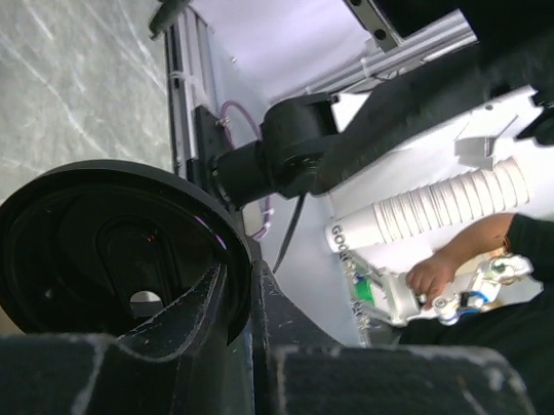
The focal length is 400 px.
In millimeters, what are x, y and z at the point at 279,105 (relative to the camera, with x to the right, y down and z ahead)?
(2, -103, 406)

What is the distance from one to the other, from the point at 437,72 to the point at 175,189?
118 mm

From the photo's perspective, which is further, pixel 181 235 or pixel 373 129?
pixel 373 129

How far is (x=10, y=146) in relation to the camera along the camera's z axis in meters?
0.244

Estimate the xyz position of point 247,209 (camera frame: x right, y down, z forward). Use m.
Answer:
(-0.038, 0.003, 0.519)

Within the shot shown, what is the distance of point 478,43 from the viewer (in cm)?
16.4

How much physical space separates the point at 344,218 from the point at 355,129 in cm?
64.2

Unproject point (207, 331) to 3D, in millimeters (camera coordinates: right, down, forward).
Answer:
(-14, 25, 81)

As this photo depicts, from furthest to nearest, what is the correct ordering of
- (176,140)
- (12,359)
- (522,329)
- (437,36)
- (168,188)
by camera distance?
1. (522,329)
2. (437,36)
3. (176,140)
4. (168,188)
5. (12,359)

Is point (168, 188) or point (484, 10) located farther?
point (484, 10)

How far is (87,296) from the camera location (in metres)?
0.157

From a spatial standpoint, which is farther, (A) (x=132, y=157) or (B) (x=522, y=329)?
(B) (x=522, y=329)

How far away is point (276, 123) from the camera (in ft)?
1.310

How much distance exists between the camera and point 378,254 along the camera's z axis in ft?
3.444

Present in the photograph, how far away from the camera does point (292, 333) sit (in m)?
0.080

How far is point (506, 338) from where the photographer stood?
97.0 cm

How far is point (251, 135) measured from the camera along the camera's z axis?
63.2 cm

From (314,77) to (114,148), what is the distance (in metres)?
0.519

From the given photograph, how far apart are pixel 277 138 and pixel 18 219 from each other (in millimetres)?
290

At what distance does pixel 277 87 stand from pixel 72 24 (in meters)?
0.473

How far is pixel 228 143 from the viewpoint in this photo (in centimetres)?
51.9

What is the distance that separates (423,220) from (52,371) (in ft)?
2.513

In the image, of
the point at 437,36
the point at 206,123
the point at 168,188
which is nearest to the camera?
the point at 168,188
